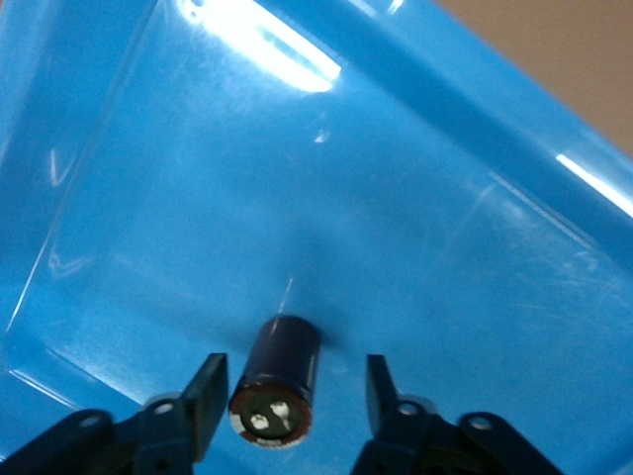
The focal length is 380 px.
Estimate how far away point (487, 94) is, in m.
0.112
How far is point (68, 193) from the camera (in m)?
0.160
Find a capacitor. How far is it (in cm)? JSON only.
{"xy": [282, 382], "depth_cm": 13.4}
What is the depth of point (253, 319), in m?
0.174
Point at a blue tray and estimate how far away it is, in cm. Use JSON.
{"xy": [396, 198], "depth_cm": 15.1}
